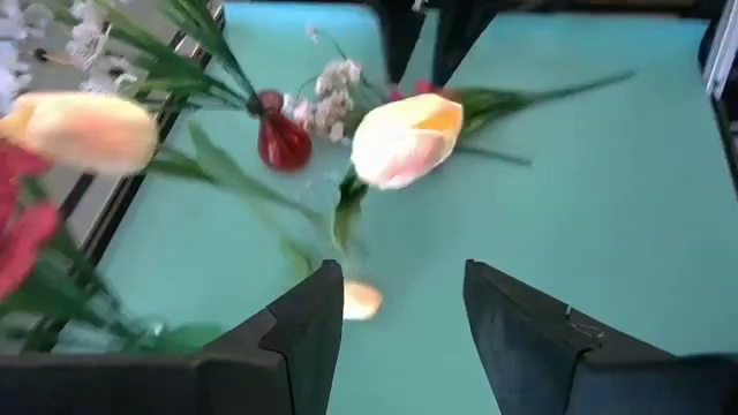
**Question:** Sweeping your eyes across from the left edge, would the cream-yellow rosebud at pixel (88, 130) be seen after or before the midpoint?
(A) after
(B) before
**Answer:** B

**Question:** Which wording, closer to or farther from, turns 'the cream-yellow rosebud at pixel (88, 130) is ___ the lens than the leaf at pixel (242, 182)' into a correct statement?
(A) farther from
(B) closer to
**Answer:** B

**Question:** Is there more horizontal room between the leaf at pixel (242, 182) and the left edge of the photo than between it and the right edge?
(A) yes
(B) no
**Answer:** B

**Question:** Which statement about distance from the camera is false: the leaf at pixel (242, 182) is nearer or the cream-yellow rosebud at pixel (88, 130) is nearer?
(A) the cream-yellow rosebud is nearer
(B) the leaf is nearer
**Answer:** B

